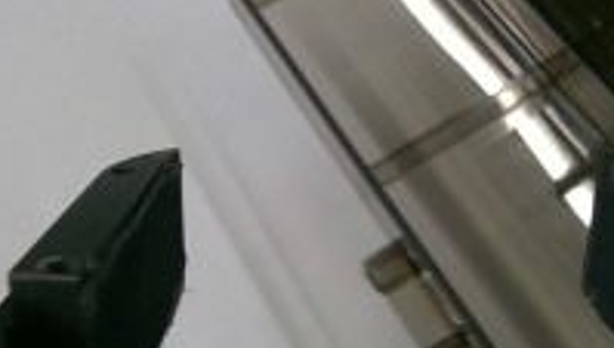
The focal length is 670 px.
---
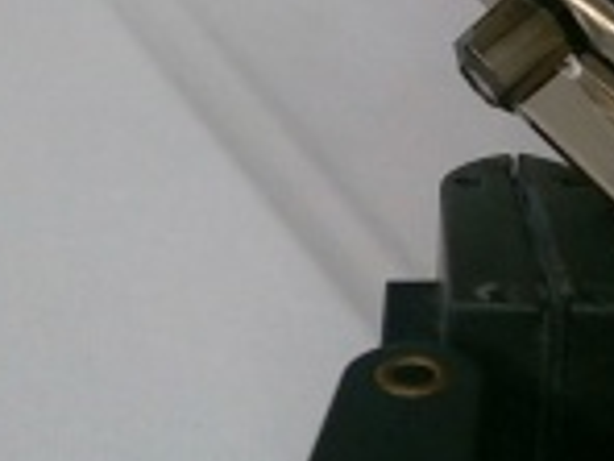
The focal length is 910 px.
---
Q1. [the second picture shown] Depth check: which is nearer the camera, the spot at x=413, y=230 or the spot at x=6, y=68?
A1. spot at x=413, y=230

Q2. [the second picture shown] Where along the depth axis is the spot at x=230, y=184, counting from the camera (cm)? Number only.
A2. 18.6

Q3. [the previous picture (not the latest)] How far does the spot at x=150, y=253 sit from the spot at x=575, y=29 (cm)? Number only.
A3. 15.8

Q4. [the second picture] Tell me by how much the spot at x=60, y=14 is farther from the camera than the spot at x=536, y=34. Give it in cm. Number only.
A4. 12.8

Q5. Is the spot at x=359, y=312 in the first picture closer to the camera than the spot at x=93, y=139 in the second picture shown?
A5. No

